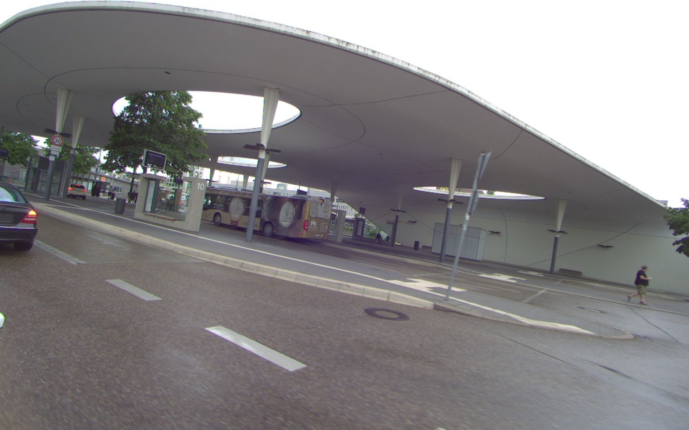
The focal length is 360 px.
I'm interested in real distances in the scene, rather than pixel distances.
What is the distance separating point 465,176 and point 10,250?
89.5ft

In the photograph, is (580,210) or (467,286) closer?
(467,286)

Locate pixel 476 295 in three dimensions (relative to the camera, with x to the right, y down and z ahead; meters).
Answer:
(4.01, 2.37, 10.99)

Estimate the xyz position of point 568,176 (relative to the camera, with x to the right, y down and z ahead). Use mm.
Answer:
(15175, -2488, 24644)

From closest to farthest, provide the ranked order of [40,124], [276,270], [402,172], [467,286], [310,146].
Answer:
[276,270] < [467,286] < [310,146] < [402,172] < [40,124]

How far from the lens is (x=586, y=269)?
128 feet

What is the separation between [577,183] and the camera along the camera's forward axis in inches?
1024

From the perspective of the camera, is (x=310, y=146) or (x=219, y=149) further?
(x=219, y=149)

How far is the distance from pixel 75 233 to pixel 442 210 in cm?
4271

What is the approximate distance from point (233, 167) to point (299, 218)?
3040 cm

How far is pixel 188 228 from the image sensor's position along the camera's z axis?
17200 millimetres

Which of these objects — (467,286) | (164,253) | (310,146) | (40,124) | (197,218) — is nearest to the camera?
(164,253)

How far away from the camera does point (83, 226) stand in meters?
14.5

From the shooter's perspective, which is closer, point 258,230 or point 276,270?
point 276,270

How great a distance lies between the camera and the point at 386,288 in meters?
8.81

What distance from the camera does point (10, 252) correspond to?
776 centimetres

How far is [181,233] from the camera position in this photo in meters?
16.1

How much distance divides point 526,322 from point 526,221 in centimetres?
3885

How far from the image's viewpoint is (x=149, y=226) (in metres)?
17.0

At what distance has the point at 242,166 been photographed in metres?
49.3

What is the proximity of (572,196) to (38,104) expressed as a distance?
142ft

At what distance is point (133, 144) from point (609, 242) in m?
44.3

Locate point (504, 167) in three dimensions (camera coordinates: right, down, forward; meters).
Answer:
(10.69, -3.03, 24.30)
